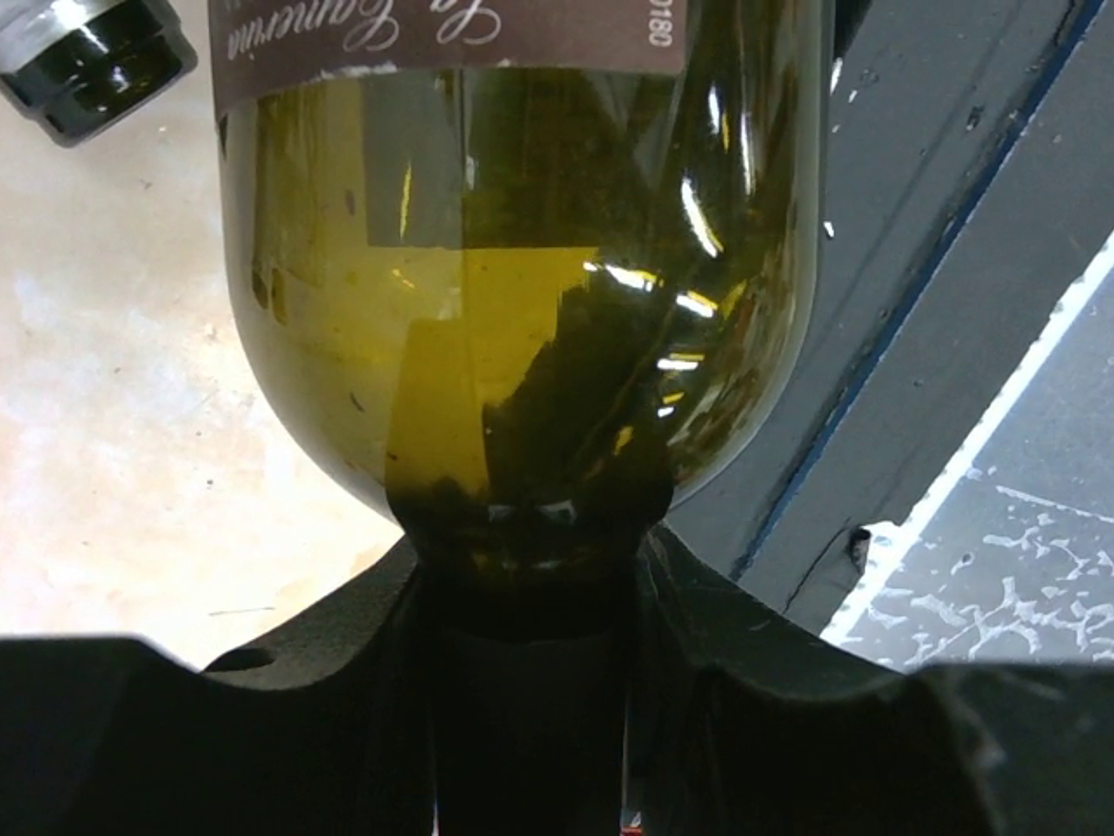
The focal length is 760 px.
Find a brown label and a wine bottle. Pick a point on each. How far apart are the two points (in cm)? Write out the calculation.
Brown label: pixel (286, 42), depth ≈ 7.6 cm
Wine bottle: pixel (521, 169), depth ≈ 7.3 cm
Gap in the image plane ≈ 2.8 cm
Depth gap = 7.6 - 7.3 = 0.3 cm
Total distance = sqrt(gap in the image plane^2 + depth gap^2) = sqrt(2.8^2 + 0.3^2) = 2.8 cm
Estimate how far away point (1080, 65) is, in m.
0.205
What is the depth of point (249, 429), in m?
0.209
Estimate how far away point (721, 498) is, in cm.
25.5
